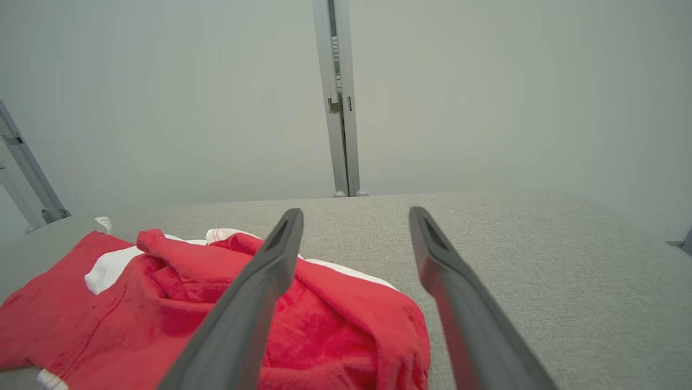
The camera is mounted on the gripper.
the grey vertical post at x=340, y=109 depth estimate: 0.69 meters.
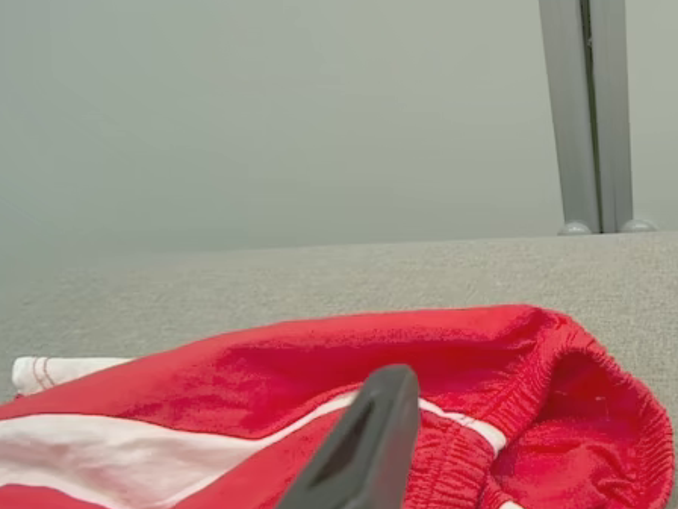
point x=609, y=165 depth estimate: 0.72 meters.
